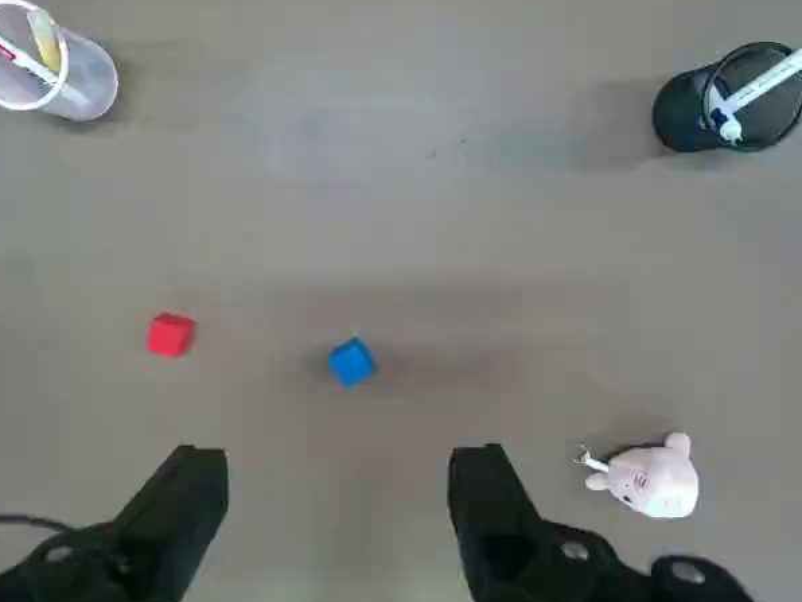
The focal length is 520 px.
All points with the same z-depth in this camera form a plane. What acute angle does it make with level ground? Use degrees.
12°.
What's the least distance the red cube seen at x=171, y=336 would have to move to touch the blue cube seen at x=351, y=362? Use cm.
15 centimeters.
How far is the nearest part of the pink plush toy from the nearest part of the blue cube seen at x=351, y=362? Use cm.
27 centimeters.
